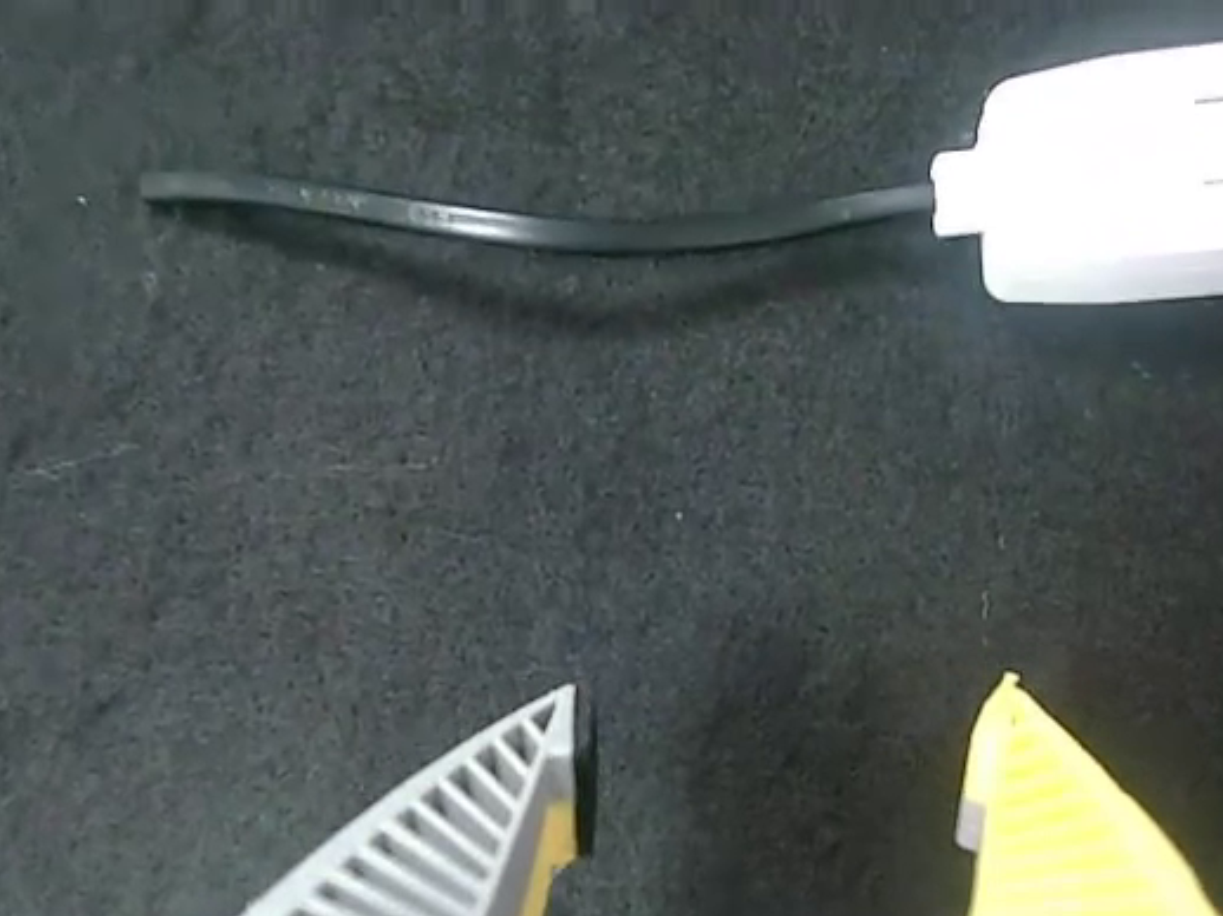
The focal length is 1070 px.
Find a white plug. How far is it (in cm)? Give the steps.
Position in the image: (1219, 166)
Edges: (1144, 54), (1171, 295)
Size in the image = √((1171 - 1144)² + (295 - 54)²) = 243 px
Real size ≈ 3.3 cm
Distance = focal length × real size / size in the image = 1070 × 3.3 / 243 = 14.5 cm
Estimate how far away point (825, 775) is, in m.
0.15
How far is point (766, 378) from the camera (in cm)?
16.5
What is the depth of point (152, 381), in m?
0.17
